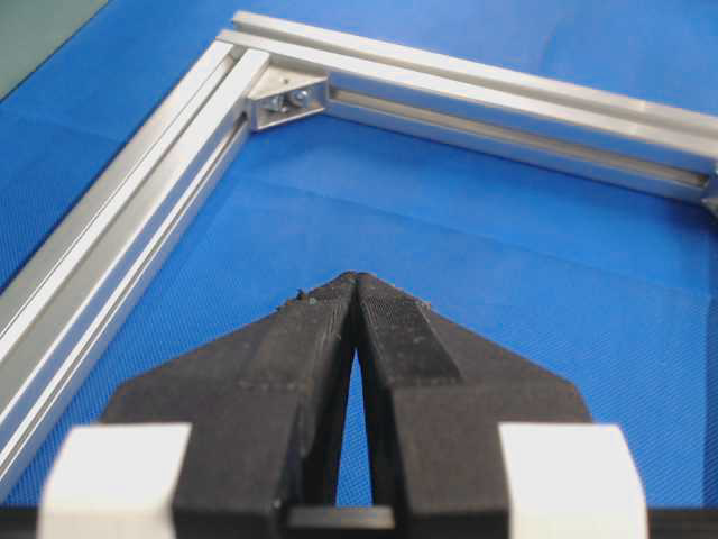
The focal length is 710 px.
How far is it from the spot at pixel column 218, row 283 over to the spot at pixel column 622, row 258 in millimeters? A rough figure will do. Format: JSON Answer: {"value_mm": 168}
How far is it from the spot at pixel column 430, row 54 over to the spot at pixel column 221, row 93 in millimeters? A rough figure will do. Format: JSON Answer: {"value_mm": 104}
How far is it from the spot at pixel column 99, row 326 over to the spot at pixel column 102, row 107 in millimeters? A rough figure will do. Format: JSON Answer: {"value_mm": 143}
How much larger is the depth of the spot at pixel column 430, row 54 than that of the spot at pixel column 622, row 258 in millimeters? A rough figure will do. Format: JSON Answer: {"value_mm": 49}
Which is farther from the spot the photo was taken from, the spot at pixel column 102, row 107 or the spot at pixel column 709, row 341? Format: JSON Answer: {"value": "spot at pixel column 102, row 107"}
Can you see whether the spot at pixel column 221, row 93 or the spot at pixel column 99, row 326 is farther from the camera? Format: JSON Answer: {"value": "spot at pixel column 221, row 93"}
